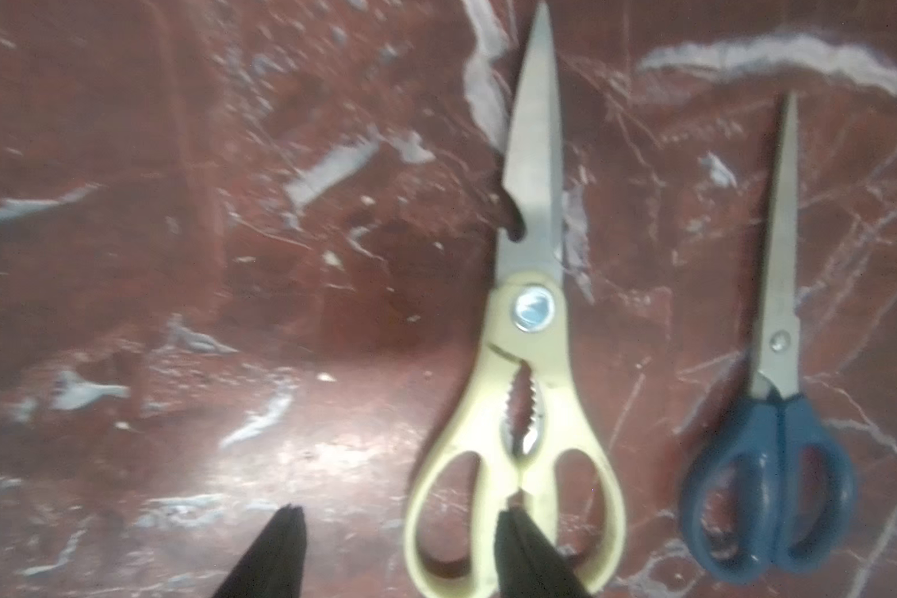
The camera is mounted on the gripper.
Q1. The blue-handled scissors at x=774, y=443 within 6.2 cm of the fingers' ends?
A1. no

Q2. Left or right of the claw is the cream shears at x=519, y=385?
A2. right

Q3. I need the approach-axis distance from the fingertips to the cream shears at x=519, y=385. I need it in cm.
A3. 5.6 cm

